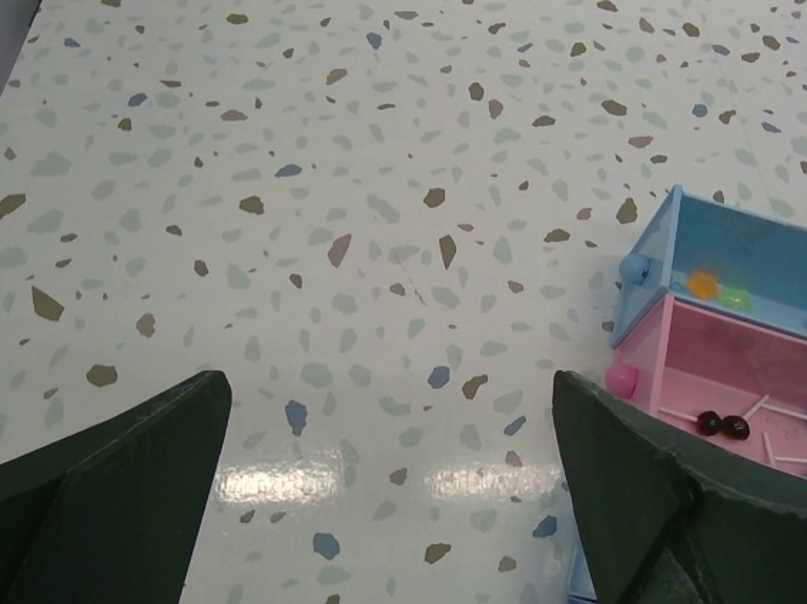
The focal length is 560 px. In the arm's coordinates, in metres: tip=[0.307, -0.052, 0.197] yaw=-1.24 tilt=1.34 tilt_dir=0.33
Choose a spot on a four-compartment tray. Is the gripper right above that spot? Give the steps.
Four-compartment tray: pixel (799, 274)
Where the gripper would land: (399, 493)
Error right in the image ≈ 0.254 m
Error up in the image ≈ 0.127 m
Image right, in the arm's axes = (cos(yaw), sin(yaw)) = (cos(-1.24), sin(-1.24)) = (0.325, -0.946)
Image up, in the arm's axes = (-sin(yaw), cos(yaw)) = (0.946, 0.325)
Move = error right × image right + error up × image up = 0.254 × (0.325, -0.946) + 0.127 × (0.946, 0.325) = (0.203, -0.199) m
Target = tip + move = (0.307, -0.052) + (0.203, -0.199) = (0.510, -0.251) m
Length of the move = √(0.203² + (-0.199)²) = 0.284 m
Lined up (within 0.02 m)? 0.284 ≥ 0.02, so no
